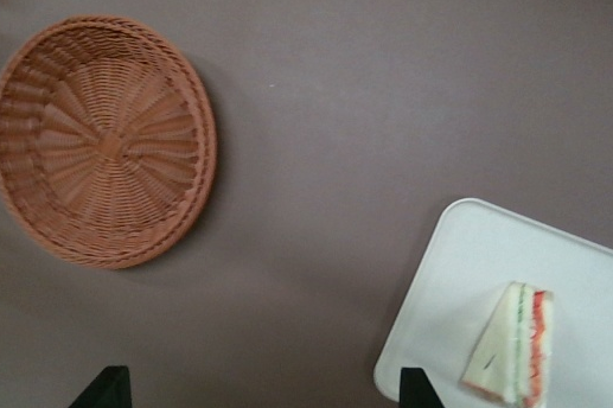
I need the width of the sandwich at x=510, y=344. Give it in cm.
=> 7.5 cm
